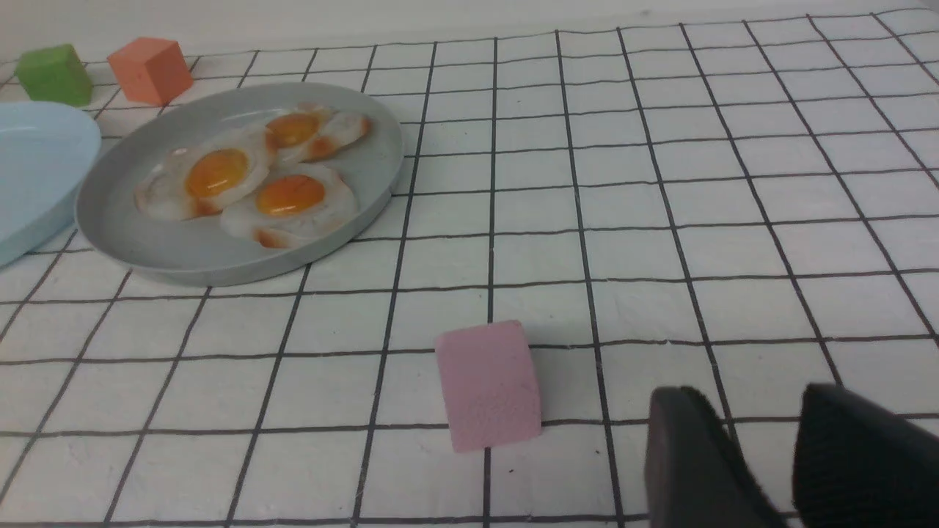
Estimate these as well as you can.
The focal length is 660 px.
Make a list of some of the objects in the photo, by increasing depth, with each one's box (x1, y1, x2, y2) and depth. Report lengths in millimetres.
1. pink block: [435, 320, 541, 452], 241 mm
2. gray plate: [76, 83, 404, 286], 357 mm
3. fried egg: [220, 164, 357, 249], 367 mm
4. fried egg: [134, 126, 277, 221], 387 mm
5. fried egg: [304, 111, 371, 161], 416 mm
6. fried egg: [266, 103, 335, 166], 421 mm
7. light blue plate: [0, 102, 101, 266], 445 mm
8. orange block: [108, 37, 194, 106], 473 mm
9. green block: [15, 44, 92, 106], 477 mm

